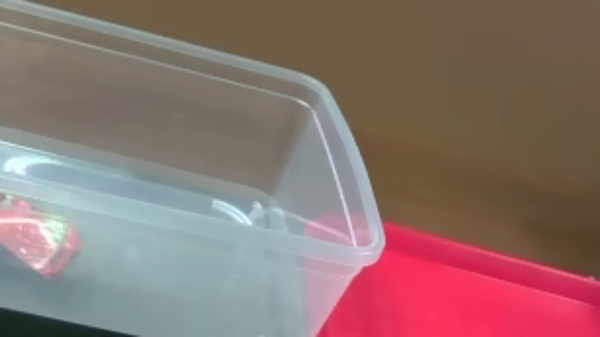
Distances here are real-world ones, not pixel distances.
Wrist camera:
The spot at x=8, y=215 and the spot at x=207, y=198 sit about 20.3 cm from each other.
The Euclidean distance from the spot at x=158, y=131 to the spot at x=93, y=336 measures 18.5 cm.
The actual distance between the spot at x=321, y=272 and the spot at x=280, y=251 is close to 2.3 cm.
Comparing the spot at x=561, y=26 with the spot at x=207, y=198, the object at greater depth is the spot at x=561, y=26.
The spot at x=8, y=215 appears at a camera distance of 23.8 cm.
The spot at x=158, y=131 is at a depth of 41.5 cm.
